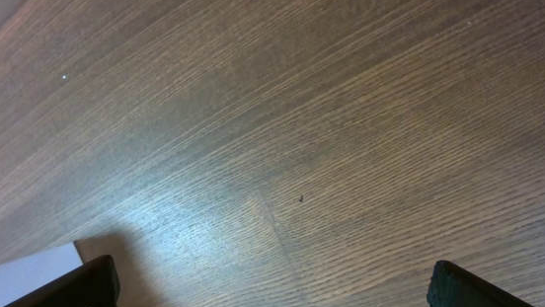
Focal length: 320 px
The actual distance between point (261, 137) and point (537, 26) is close to 8 in.
The depth of point (61, 103) is 12 in.
In camera coordinates, point (392, 16) has a depth of 9 in.
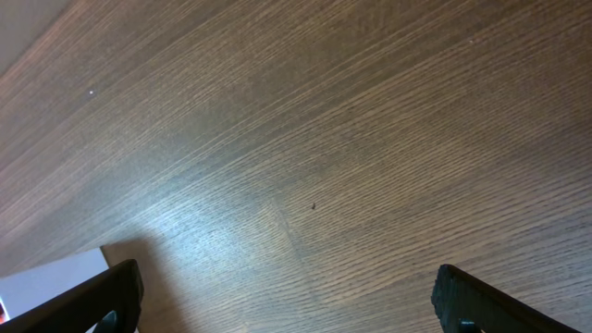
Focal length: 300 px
The actual distance between point (241, 97) and point (44, 239) is close to 11 in.
The depth of point (252, 302) is 10 in.
In camera coordinates, point (572, 183) has a depth of 8 in.
